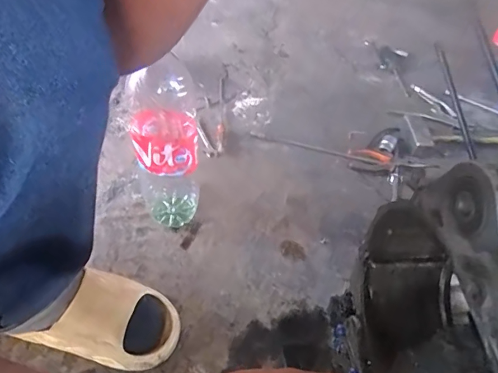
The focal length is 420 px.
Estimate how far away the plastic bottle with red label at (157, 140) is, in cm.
62.2
